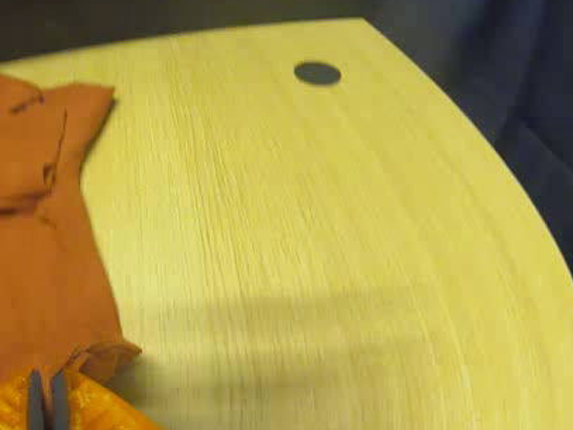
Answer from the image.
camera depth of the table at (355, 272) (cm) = 33.8
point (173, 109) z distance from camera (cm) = 45.2
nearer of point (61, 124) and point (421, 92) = point (61, 124)
